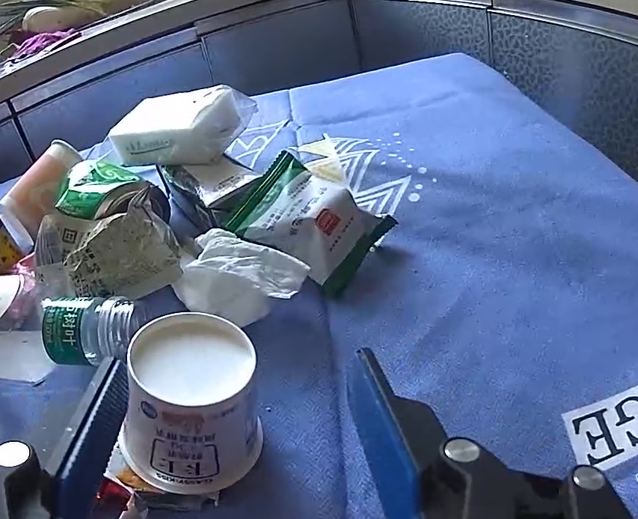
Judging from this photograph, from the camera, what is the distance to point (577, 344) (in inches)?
8.64

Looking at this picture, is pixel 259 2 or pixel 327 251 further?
pixel 259 2

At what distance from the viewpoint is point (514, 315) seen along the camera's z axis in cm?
24.1

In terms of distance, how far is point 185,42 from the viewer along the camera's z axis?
2.555ft

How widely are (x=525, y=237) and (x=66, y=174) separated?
369mm

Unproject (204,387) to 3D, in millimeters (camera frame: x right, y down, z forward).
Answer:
(-42, 48, 165)

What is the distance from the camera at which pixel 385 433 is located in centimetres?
9.0

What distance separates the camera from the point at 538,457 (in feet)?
0.592

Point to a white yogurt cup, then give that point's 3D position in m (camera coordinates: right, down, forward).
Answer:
[191, 399], at (-0.045, 0.052, 0.159)

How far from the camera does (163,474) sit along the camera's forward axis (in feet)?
0.571

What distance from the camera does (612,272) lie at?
241mm

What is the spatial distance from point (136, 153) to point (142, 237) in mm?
105

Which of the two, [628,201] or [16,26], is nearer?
[628,201]

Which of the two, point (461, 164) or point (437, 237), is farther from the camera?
point (461, 164)

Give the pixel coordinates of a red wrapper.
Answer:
(143, 496)

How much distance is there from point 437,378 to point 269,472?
93 mm

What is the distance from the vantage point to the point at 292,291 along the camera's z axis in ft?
0.791

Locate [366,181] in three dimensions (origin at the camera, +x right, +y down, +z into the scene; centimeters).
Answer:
(3.6, -5.7, 33.6)

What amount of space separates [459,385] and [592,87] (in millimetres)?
608
